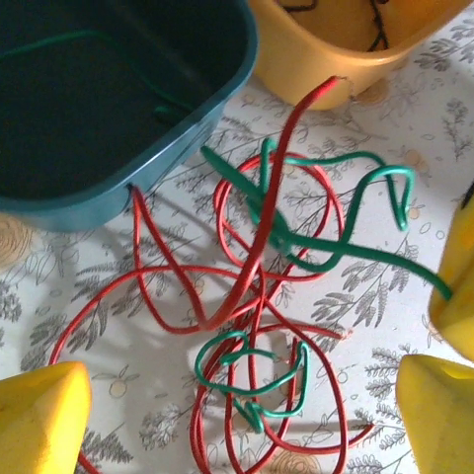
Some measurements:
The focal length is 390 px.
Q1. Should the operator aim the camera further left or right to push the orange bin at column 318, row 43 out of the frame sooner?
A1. left

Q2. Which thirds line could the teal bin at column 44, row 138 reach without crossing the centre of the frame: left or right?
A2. left

